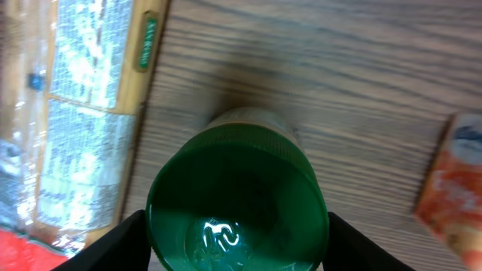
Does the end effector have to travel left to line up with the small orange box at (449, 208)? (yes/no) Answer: no
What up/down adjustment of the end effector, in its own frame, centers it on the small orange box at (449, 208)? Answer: It's 2.4 cm down in the gripper's frame.
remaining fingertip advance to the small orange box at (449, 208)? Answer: Estimated 3.6 cm.
